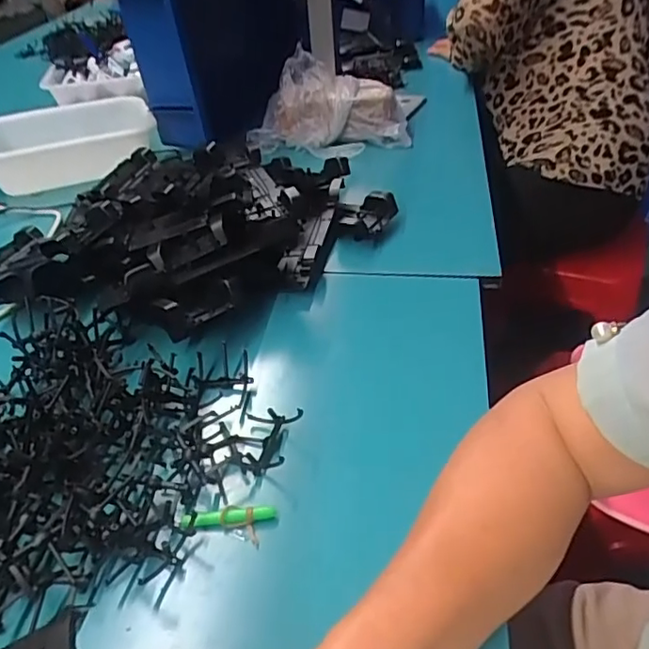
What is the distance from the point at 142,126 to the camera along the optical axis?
85.9 cm

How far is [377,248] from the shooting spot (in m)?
0.643

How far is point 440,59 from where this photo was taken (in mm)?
1341

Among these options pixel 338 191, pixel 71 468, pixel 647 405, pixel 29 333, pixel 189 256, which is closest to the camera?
pixel 647 405

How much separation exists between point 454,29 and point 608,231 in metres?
0.483

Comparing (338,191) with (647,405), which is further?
(338,191)

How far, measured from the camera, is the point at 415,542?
310mm

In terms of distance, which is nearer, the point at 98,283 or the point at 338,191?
the point at 98,283

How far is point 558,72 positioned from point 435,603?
1.070 metres

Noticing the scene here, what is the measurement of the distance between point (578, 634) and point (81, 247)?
0.538m

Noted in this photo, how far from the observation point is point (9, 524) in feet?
1.233

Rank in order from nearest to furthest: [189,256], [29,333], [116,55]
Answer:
[29,333], [189,256], [116,55]

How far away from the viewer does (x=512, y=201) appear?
1040mm

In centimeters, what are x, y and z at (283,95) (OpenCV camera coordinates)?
(-6.0, -33.5, 85.0)

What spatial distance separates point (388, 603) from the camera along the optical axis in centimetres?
27.6

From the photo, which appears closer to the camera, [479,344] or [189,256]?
[189,256]

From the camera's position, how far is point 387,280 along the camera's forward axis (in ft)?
2.012

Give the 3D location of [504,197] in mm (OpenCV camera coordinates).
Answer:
(321, -227, 1038)

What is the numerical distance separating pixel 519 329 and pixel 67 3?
69.93 inches

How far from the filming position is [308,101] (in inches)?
33.90

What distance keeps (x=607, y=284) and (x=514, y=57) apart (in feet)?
1.561

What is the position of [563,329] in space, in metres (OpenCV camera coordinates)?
(0.464, 0.010, 1.127)

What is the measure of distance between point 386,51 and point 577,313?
0.741 m
